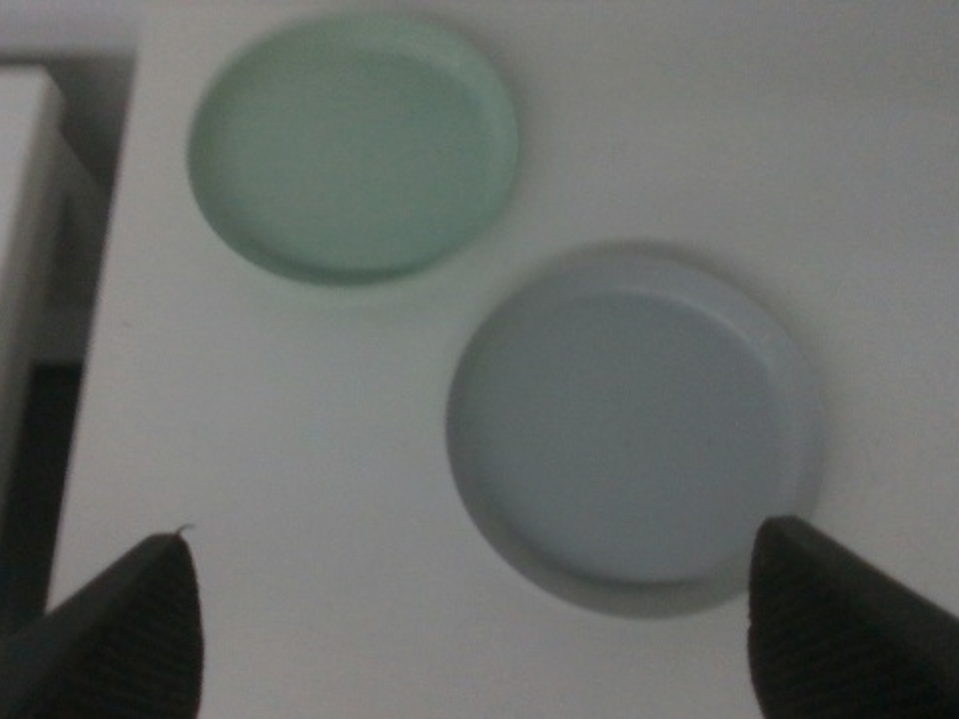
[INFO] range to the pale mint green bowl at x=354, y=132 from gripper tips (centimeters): 44.4
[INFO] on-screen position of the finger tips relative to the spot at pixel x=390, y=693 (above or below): above
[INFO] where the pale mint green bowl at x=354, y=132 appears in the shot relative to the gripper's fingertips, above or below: above
